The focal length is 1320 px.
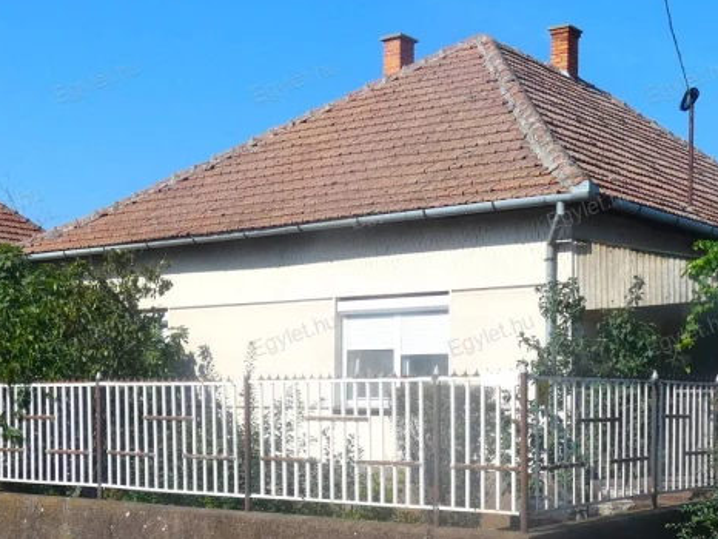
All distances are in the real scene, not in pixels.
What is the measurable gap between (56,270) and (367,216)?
373 centimetres

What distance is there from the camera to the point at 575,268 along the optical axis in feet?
39.1

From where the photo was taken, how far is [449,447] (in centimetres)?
878

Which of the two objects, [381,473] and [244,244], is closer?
[381,473]

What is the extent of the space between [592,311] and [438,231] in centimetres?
171

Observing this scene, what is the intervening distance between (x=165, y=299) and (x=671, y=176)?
5935 mm

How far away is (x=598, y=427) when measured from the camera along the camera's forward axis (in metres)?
9.22

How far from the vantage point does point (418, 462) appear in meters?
8.91

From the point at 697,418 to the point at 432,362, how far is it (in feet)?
10.2

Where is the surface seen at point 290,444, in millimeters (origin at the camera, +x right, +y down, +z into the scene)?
(-506, 1289, 9757)

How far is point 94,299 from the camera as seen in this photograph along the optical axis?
13174mm

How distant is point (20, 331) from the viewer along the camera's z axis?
12912 millimetres

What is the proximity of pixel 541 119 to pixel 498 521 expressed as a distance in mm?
5986

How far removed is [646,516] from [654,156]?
7184 mm

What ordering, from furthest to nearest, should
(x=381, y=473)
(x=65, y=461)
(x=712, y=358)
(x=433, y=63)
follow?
1. (x=433, y=63)
2. (x=712, y=358)
3. (x=65, y=461)
4. (x=381, y=473)

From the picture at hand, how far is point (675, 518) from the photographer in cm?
989

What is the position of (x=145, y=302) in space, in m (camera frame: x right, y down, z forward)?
(-2.40, 0.37, 14.87)

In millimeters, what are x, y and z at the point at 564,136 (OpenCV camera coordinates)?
(2117, -1372, 13657)

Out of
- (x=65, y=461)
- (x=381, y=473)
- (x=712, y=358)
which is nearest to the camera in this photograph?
(x=381, y=473)

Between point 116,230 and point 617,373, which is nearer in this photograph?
point 617,373

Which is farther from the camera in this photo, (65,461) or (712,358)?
(712,358)

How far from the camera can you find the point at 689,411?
10.4m

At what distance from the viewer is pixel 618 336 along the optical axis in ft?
38.8
